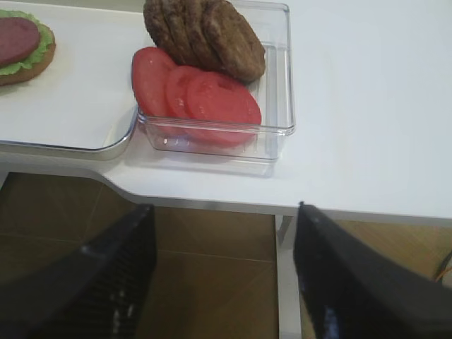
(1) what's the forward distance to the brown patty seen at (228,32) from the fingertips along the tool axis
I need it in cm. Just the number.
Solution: 26.9
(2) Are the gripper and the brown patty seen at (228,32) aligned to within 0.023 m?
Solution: No.
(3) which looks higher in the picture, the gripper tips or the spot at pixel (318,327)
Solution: The gripper tips.
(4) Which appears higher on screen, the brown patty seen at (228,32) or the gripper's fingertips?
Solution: The brown patty seen at (228,32).
